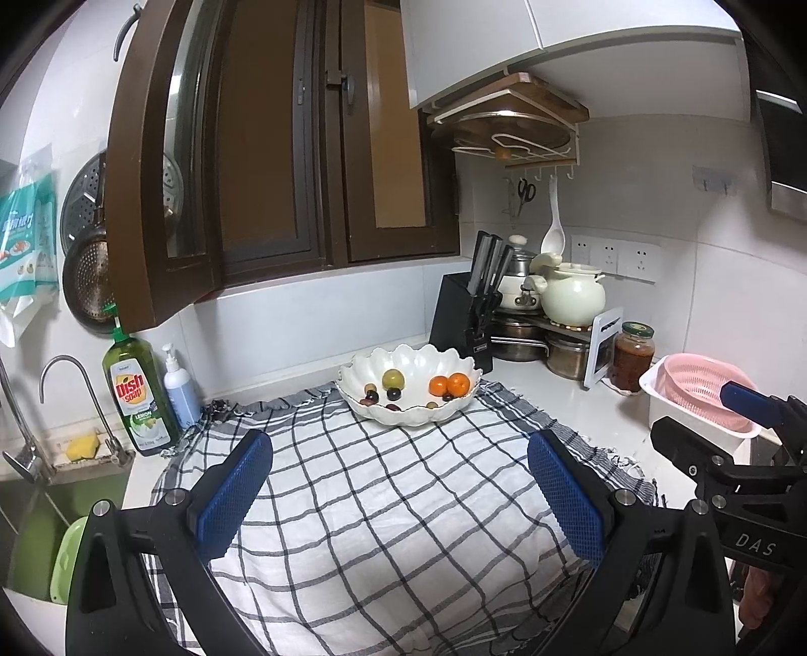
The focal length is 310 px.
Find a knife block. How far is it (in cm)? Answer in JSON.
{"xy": [455, 322], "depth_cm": 68.3}
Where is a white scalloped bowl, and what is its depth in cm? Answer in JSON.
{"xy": [418, 365], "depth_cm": 71.2}
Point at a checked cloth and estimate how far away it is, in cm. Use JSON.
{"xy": [377, 538], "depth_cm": 31.9}
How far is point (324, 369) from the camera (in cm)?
69.9
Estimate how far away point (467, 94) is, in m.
0.50
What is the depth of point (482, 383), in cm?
66.5
